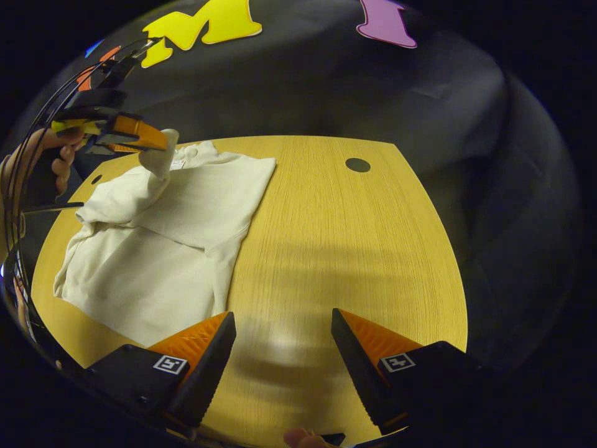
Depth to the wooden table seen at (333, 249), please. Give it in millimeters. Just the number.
276

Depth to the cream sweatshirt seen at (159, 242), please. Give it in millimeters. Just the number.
264

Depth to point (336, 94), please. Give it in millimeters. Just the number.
411

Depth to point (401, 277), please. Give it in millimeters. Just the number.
243

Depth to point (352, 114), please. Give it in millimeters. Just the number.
458

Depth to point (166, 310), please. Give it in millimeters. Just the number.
197

